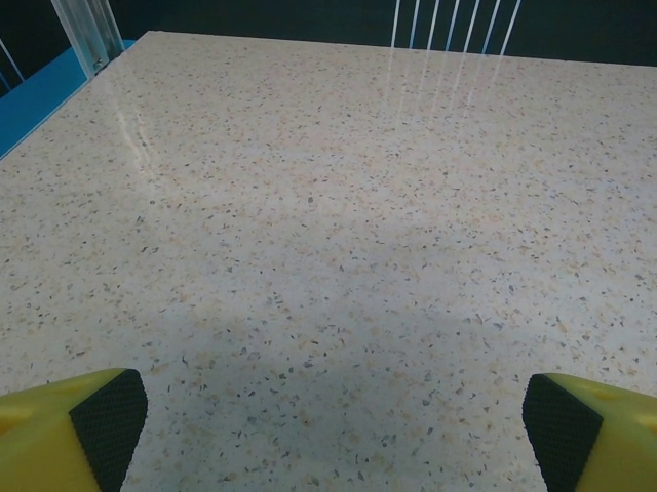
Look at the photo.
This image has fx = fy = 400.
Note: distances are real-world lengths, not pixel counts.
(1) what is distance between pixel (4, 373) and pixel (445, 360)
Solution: Approximately 20cm
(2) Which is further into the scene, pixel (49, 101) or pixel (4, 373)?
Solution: Pixel (49, 101)
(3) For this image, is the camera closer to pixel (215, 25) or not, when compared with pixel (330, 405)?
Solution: No
